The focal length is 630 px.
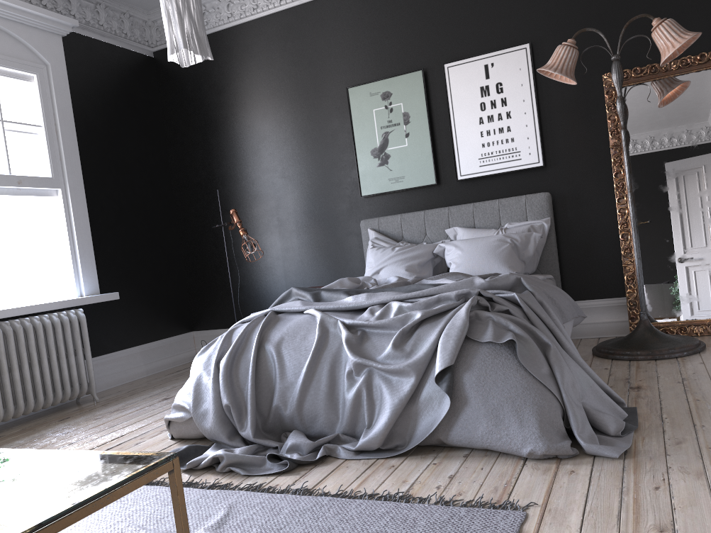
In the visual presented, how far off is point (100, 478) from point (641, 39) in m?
5.23

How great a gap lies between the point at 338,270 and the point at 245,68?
7.74 ft

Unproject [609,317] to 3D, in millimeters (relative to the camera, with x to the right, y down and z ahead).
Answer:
(2172, 439, 5361)

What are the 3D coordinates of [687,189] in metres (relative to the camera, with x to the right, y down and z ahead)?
(2.61, -0.60, 4.97)

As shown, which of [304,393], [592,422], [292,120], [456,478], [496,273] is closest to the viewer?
[456,478]

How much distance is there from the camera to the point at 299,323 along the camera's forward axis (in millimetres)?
3667

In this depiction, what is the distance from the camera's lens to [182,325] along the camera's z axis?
23.2 feet

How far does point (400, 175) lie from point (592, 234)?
181 cm

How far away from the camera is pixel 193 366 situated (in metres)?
3.78

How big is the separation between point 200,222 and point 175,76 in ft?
5.38

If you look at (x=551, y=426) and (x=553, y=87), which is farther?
(x=553, y=87)

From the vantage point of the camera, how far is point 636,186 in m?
5.12

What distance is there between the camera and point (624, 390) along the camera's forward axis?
3.65 m

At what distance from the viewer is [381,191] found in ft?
20.0

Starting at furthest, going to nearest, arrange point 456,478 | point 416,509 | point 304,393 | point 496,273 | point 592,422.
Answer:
point 496,273, point 304,393, point 592,422, point 456,478, point 416,509

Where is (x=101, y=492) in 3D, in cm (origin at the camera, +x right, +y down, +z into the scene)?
(-55, 49, 136)

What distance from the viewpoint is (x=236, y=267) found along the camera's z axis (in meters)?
6.91

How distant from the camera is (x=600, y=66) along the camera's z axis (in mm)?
5270

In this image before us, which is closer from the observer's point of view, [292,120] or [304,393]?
[304,393]

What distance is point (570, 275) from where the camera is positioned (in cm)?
549

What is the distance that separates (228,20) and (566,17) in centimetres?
342

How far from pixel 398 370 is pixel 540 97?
11.2 ft

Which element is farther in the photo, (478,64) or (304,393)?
(478,64)
